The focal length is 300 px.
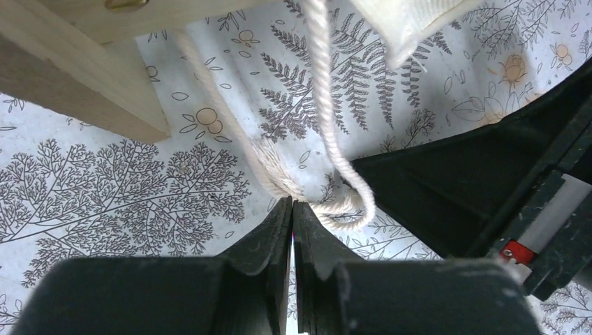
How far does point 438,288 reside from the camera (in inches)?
1.23

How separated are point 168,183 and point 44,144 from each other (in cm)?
6.4

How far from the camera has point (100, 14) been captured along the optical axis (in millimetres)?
72

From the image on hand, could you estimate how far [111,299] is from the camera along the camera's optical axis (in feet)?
0.100

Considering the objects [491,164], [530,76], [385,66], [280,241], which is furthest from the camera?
[530,76]

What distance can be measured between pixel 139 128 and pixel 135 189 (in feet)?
0.174

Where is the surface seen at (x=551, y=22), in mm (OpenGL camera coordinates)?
(185, 108, -217)

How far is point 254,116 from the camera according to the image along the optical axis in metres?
0.173

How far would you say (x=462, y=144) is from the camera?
0.457 ft

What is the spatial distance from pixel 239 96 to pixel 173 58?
0.133 feet

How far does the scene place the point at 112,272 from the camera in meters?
0.032

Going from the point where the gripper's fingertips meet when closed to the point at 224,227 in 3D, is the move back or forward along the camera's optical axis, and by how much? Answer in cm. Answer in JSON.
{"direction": "forward", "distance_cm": 1.9}

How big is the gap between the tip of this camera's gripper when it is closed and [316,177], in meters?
0.036

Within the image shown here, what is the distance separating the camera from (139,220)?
0.160 m

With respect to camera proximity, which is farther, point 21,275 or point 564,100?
point 21,275

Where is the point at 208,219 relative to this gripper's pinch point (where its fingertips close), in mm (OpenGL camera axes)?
(-47, -9, -18)

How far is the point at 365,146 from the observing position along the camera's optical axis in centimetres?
18.6

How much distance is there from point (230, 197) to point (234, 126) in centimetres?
4.0

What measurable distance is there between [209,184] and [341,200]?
0.078 metres

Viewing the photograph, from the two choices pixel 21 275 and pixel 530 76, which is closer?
pixel 21 275

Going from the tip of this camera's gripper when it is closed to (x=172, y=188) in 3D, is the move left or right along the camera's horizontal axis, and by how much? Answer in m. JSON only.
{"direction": "left", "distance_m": 0.066}

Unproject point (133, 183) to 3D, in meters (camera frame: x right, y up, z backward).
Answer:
(-0.088, -0.007, -0.160)

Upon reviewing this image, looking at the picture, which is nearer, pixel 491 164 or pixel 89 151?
pixel 491 164

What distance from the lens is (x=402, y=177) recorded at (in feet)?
0.505

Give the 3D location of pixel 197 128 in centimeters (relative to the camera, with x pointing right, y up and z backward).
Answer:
(-5.5, 2.4, -16.7)

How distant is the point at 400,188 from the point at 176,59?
0.139 m

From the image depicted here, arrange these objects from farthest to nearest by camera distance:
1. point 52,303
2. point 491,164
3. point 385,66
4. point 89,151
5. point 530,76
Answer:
point 530,76 → point 385,66 → point 89,151 → point 491,164 → point 52,303
